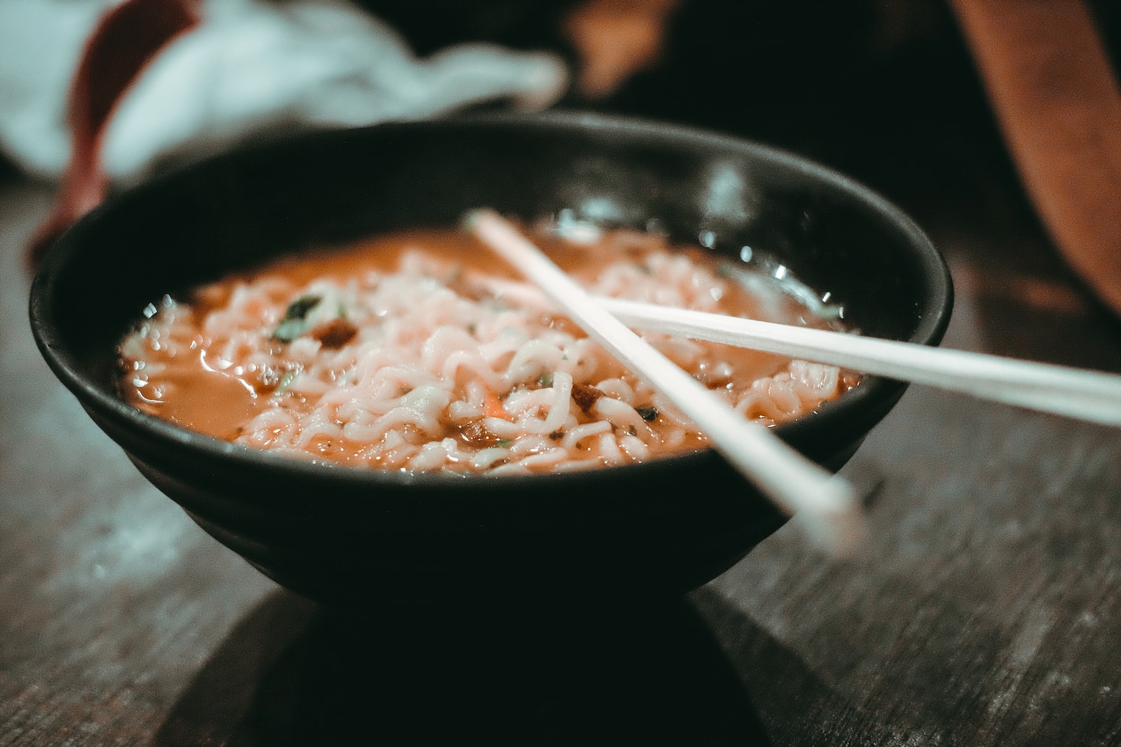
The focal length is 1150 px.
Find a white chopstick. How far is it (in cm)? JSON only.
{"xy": [694, 398], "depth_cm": 21.0}
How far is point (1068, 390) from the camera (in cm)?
19.4
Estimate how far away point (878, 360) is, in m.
0.215
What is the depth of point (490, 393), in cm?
28.0
